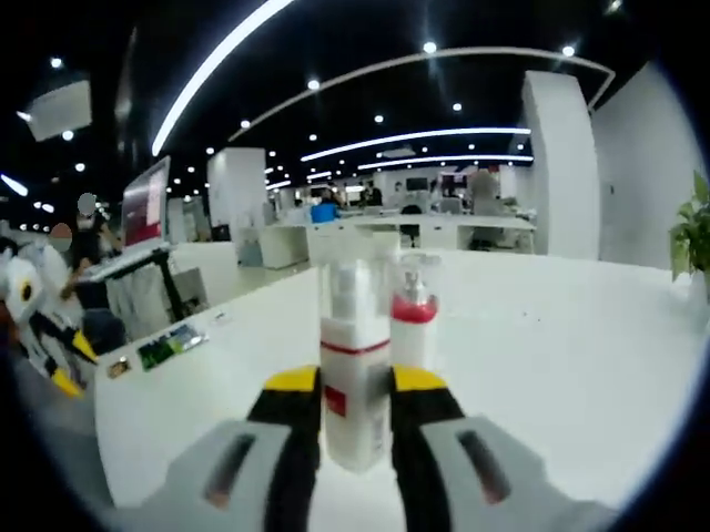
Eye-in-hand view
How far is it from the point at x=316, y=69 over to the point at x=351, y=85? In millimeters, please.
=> Roughly 735mm.
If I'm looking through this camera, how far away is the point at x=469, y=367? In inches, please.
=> Roughly 10.2in.
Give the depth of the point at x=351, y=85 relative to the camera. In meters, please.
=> Roughly 2.729m.
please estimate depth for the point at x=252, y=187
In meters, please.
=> Roughly 4.310m.
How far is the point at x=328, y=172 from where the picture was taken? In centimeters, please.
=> Roughly 511.4cm.
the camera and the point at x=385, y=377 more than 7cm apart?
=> Yep.
